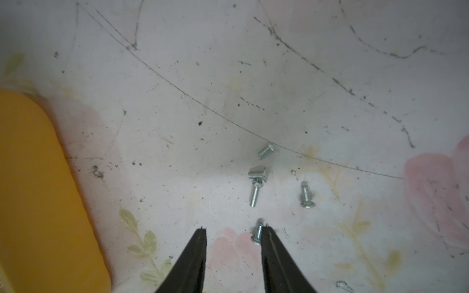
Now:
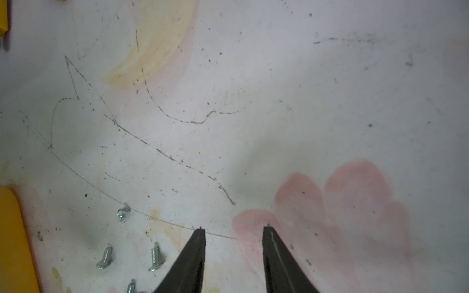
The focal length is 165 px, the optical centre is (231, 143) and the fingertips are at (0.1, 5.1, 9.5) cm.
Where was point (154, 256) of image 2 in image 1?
[306, 193]
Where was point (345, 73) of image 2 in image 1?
out of view
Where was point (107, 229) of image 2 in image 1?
[230, 166]
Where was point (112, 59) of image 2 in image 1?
out of view
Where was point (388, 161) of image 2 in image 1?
out of view
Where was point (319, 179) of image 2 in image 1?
out of view
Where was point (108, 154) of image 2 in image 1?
[250, 74]
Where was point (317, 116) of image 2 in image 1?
out of view
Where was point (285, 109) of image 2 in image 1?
out of view
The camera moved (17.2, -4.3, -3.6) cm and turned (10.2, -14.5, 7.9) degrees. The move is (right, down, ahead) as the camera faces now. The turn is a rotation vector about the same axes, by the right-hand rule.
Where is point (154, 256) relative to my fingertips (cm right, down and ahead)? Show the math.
Same point in image 1: (306, 193)
Lens distortion: small
Corrected for the turn = (306, 193) rotated by (-10.2, 14.5, -7.9) degrees = (384, 223)
Parallax in x = 384 - 154 = 230 px
Pixels from centre = 384 - 231 = 153 px
Depth = (focal length * move right - pixels from centre * move ahead) / parallax = (165 * 17.2 - 153 * (-3.6)) / 230 = (2838 - (-550.8)) / 230 = 3388.8 / 230 = 14.7 cm
Right of the camera ≈ -7.0 cm
Down from the camera ≈ 9.4 cm
From the fingertips = (right, down, depth) - fingertips = (-7.0, 9.4, 14.7) - (0.1, 5.1, 9.5) = (-7.1, 4.3, 5.2) cm
Between the fingers? no
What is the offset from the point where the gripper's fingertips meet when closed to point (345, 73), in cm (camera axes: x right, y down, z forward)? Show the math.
Same point in image 1: out of view, so can't triangulate
Depth by eye ≈ 10.0 cm
Right of the camera ≈ 6.9 cm
Down from the camera ≈ -4.0 cm
From the fingertips = (right, down, depth) - fingertips = (6.9, -4.0, 10.0) - (0.1, 5.1, 9.5) = (6.8, -9.1, 0.5) cm
Between the fingers? no
